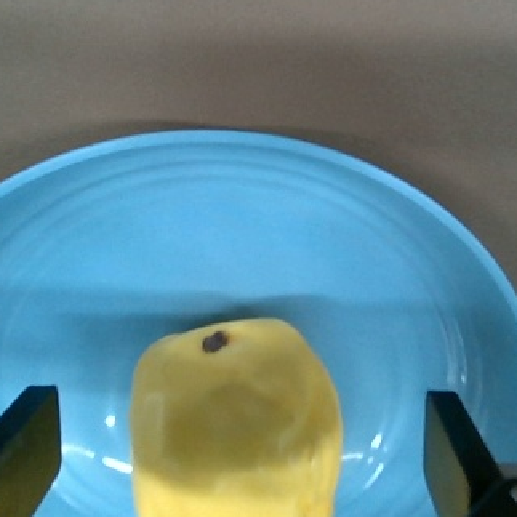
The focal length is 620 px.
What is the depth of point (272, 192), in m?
0.18
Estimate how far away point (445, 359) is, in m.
0.20
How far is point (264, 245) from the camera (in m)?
0.18
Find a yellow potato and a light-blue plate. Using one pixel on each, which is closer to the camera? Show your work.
Yellow potato: at (234, 432), depth ≈ 15.4 cm
Light-blue plate: at (95, 255), depth ≈ 18.3 cm
Comparison: 15.4 < 18.3
Closer: yellow potato
